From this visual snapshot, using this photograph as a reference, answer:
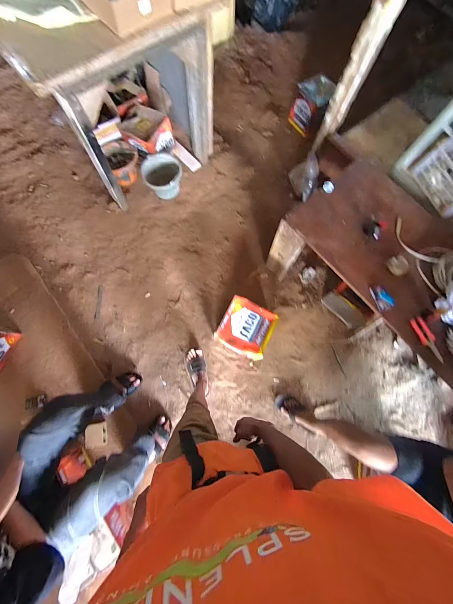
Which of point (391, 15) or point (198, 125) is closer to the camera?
point (391, 15)

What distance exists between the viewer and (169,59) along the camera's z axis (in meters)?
1.60

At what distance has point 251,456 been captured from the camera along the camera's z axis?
564mm

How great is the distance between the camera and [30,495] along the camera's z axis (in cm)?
89.0

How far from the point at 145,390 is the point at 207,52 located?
1773 mm

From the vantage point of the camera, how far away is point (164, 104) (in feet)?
6.19

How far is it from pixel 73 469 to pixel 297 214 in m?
1.62

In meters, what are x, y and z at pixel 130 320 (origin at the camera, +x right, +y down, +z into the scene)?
(-0.574, 0.112, 1.591)

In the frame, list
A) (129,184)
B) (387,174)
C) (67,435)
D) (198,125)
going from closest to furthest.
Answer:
1. (67,435)
2. (387,174)
3. (198,125)
4. (129,184)

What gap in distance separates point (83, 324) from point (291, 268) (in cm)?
131.1

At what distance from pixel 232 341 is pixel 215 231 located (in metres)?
0.80

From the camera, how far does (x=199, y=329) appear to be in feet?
5.22

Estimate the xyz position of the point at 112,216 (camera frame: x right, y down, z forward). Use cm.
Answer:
(-74.8, -56.2, 173.7)

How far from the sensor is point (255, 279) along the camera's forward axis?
1.66 m

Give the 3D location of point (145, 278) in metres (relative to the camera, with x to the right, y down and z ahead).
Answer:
(-0.507, -0.147, 1.659)

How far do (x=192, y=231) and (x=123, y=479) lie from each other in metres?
1.39

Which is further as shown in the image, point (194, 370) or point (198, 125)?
point (198, 125)

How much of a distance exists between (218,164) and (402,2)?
3.828 ft

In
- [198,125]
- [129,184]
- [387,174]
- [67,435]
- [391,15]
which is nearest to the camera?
[67,435]

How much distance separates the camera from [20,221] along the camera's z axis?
1.79m

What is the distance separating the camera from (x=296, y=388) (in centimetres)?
152.0

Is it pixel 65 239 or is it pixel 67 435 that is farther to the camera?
pixel 65 239

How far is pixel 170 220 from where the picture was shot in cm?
178.8
